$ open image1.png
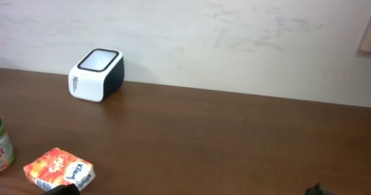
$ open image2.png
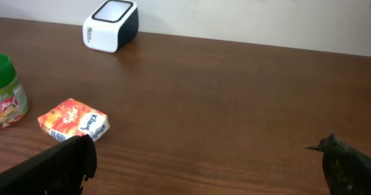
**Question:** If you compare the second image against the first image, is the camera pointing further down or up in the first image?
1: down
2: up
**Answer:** 2

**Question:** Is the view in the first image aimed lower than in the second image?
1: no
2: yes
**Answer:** 1

